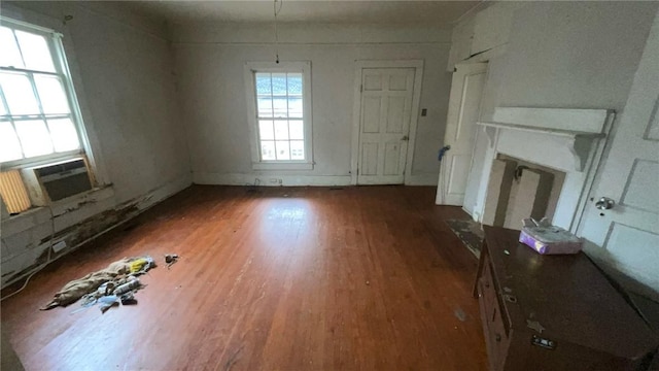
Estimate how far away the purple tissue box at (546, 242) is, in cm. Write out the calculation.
Opposite edges: (518, 240), (582, 241)
Real size ≈ 36.8 cm
Size in the image = √((582 − 518)² + (241 − 240)²) = 64 px
Focal length ≈ 250 px
Distance = focal length × real size / size in the image = 250 × 36.8 / 64 = 143.8 cm
